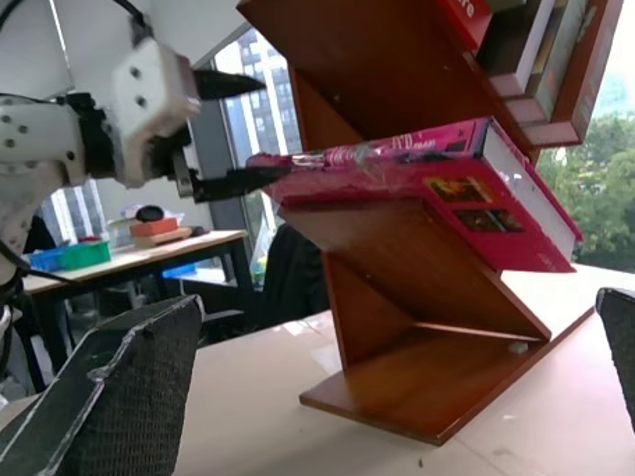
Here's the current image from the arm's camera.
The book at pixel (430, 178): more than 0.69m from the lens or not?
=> Nope.
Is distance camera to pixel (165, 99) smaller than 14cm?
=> Nope.
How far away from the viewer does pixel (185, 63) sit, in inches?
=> 13in.
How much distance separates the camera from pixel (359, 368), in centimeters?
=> 53cm.
